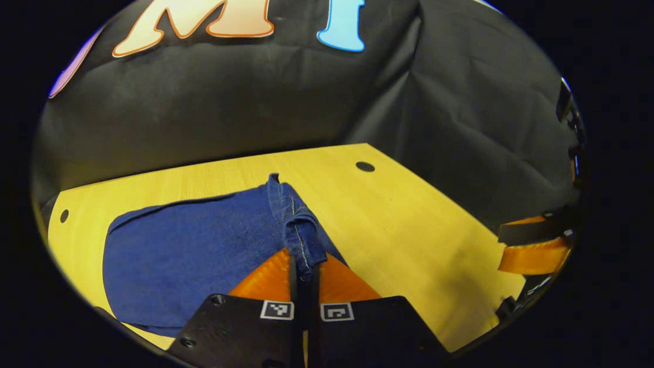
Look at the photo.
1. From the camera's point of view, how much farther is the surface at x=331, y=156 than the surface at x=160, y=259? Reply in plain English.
0.375 meters behind.
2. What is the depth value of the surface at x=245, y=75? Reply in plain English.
Roughly 0.304 meters from the viewpoint.
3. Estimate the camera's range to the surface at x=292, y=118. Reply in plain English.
0.446 meters, roughly.
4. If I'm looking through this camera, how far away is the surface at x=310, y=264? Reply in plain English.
It's about 0.119 meters away.
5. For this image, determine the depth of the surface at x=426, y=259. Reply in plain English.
Looks like 0.254 meters.
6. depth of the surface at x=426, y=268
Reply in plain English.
Around 0.238 meters.
